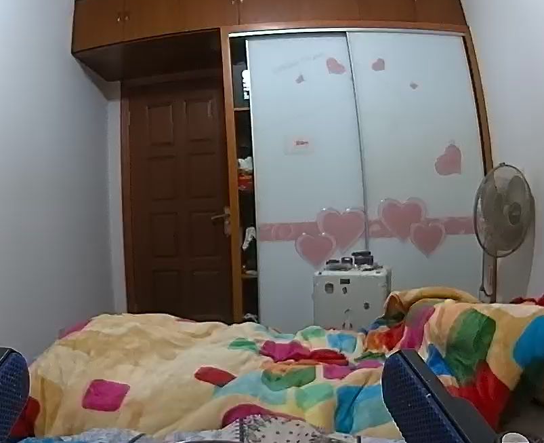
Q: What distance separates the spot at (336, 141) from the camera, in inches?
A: 90.5in
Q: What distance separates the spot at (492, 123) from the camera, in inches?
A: 85.6in
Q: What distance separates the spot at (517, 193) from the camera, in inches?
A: 67.8in
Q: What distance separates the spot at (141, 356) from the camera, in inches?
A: 35.6in
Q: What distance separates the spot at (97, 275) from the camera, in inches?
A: 104.5in
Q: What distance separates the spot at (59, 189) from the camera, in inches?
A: 87.0in
